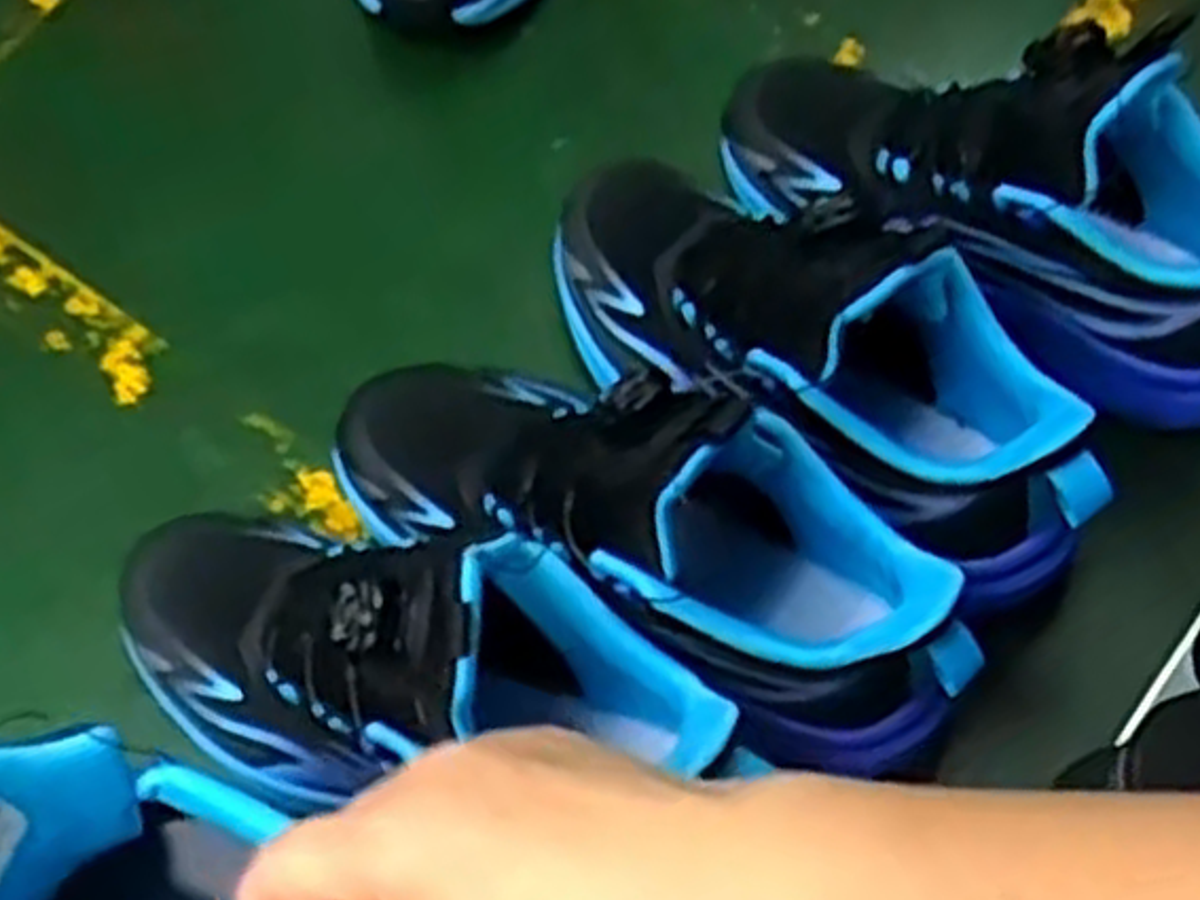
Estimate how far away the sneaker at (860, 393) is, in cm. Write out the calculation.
Edges: (576, 188), (1094, 514)
True size across the line of sight ≈ 22.7 cm
Size in pixels = √((1094 - 576)² + (514 - 188)²) = 612 px
Focal length ≈ 1440 px
Distance = focal length · true size / size in pixels = 1440 · 22.7 / 612 = 53.4 cm
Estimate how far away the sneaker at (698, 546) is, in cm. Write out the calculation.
Edges: (370, 378), (953, 719)
True size across the line of sight ≈ 23.3 cm
Size in pixels = √((953 - 370)² + (719 - 378)²) = 675 px
Distance = focal length · true size / size in pixels = 1440 · 23.3 / 675 = 49.7 cm
